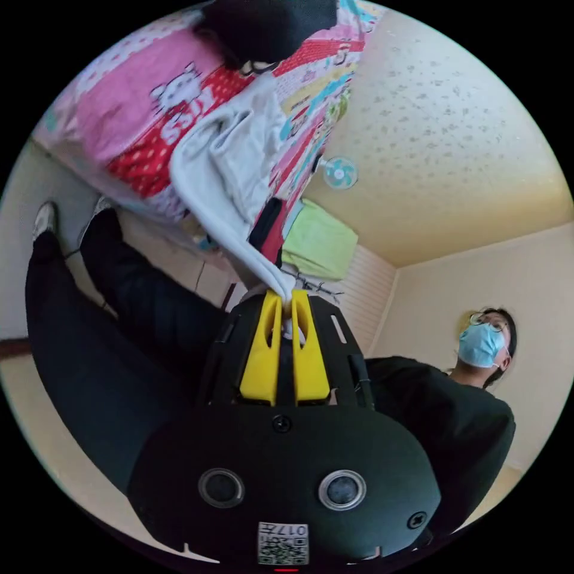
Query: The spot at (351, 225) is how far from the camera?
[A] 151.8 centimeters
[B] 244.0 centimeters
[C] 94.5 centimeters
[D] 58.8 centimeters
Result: [B] 244.0 centimeters
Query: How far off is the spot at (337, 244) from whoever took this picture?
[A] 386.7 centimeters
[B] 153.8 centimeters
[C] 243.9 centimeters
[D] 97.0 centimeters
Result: [C] 243.9 centimeters
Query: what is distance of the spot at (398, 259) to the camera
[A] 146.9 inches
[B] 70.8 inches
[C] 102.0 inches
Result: [C] 102.0 inches
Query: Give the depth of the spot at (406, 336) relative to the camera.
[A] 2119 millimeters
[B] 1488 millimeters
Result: [A] 2119 millimeters
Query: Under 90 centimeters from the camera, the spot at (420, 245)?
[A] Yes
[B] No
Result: [B] No
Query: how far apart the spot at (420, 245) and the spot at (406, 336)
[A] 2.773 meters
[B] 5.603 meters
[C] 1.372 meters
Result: [C] 1.372 meters
